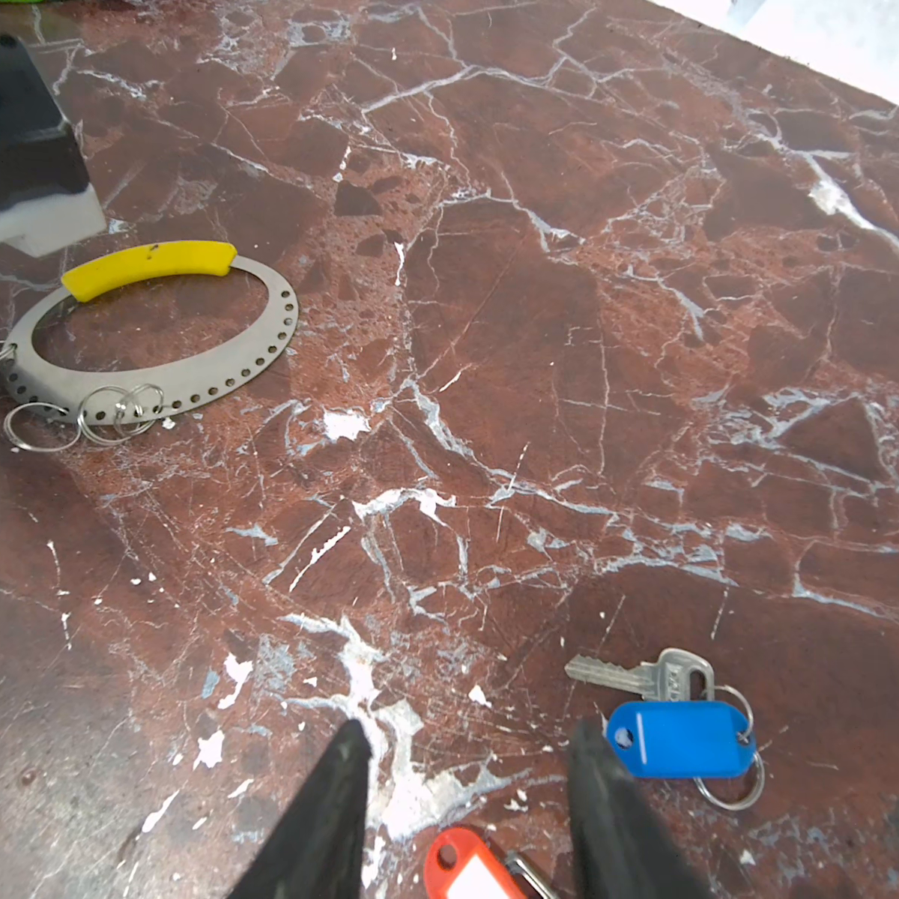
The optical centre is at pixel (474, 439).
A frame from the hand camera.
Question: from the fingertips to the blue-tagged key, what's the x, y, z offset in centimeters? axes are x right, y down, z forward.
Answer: (7.2, 4.1, 7.9)

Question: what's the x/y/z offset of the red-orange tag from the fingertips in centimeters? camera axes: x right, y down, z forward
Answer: (0.1, 7.4, 6.8)

